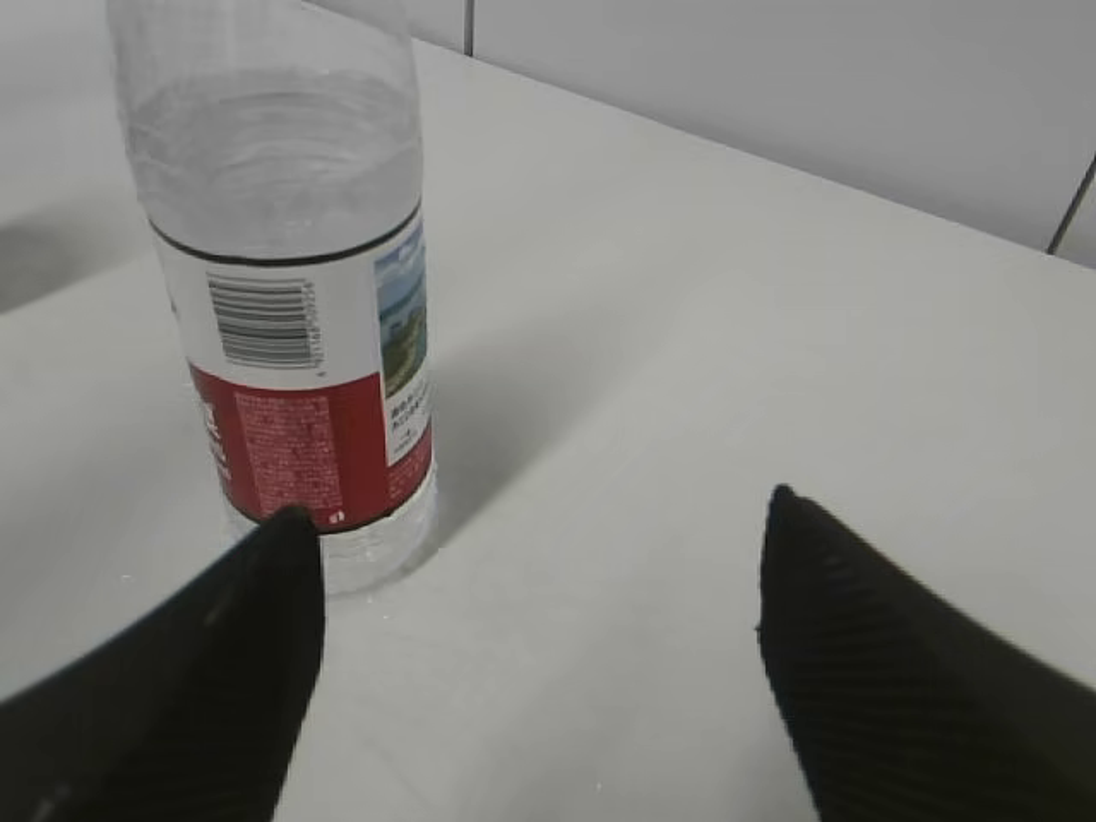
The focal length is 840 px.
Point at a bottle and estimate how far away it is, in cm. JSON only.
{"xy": [268, 112], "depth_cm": 17.0}
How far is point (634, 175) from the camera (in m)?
0.496
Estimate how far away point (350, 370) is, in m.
0.202
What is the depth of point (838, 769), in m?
0.097
